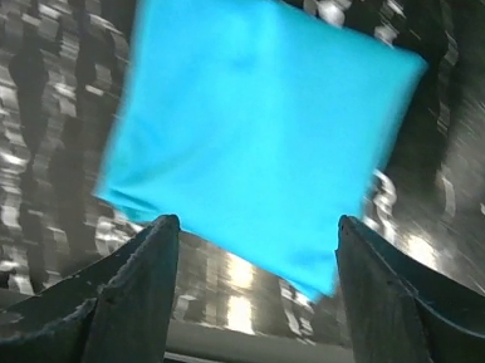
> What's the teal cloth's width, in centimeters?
19.7
